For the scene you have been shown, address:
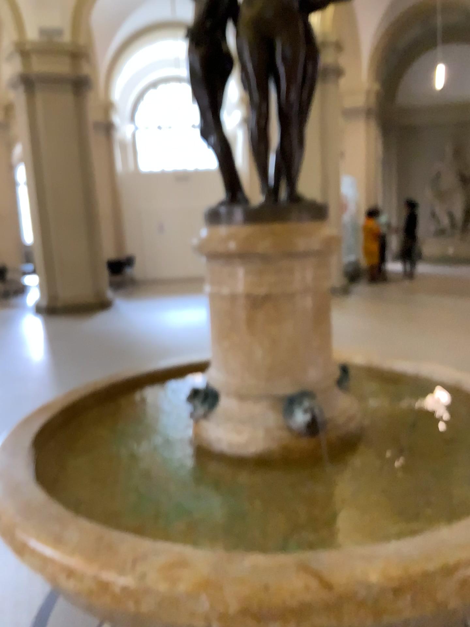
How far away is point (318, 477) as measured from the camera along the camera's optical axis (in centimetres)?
173

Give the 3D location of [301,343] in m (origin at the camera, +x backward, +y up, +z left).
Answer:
(-1.77, -0.10, -0.22)

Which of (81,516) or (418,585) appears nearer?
(418,585)

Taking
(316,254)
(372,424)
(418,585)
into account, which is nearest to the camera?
(418,585)

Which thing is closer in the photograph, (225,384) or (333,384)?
(225,384)

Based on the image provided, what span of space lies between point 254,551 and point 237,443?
43 cm

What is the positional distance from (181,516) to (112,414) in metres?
0.84

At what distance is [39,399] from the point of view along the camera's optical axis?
8.65 feet

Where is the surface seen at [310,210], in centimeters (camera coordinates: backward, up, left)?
(-175, 33, -25)

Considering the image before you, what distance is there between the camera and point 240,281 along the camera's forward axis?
5.70 ft

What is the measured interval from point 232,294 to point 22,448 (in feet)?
2.84

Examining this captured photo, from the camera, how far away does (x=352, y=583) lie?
3.45ft

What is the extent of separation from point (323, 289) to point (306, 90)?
706mm

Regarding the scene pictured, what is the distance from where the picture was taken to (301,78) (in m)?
1.80

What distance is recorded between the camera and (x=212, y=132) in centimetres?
186

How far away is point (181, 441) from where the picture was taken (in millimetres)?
2039

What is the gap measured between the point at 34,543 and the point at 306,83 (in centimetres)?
165

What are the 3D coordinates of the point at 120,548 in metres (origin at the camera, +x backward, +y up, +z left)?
(-1.20, -0.53, 0.26)

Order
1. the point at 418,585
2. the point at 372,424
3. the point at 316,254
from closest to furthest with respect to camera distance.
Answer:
1. the point at 418,585
2. the point at 316,254
3. the point at 372,424

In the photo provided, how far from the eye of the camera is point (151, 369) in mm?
2740

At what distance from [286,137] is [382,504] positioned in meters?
1.20

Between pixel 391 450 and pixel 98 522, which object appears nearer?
pixel 98 522

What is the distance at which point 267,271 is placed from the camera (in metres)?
1.71
